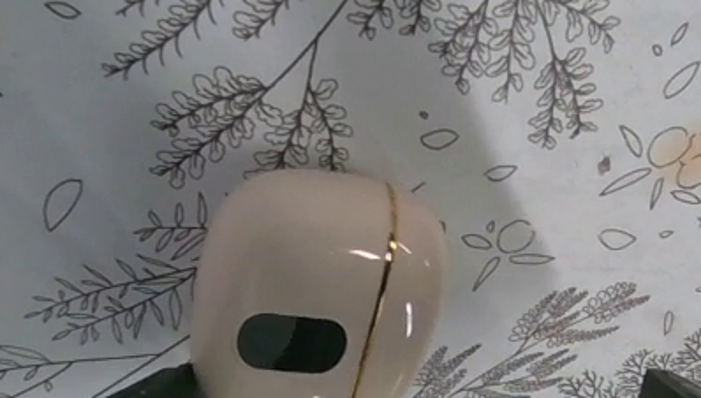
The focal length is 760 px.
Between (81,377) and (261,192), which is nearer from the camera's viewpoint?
(261,192)

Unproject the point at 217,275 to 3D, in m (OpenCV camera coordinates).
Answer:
(-0.022, 0.013, 0.131)

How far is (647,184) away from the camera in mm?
157

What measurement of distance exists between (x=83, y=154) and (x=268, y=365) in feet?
0.158

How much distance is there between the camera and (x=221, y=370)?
0.135m

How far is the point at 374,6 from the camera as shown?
0.433 feet

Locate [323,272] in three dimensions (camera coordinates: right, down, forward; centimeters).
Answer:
(-0.4, 1.3, 12.8)

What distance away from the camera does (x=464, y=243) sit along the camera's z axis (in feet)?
0.515

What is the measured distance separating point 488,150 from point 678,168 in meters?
0.044

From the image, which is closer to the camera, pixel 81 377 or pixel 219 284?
pixel 219 284

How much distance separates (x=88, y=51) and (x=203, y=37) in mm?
18

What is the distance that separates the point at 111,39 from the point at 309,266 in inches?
1.88

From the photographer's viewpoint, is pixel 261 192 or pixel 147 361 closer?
pixel 261 192

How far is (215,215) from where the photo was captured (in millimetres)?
135

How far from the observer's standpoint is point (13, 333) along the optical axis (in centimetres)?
15.0

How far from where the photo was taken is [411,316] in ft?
0.438

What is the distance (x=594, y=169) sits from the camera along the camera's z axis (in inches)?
6.04

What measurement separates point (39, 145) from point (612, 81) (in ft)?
0.341

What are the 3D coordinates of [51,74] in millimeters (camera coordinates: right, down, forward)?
(-47, -19, 130)

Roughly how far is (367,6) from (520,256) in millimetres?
63

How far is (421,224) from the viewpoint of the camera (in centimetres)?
13.7
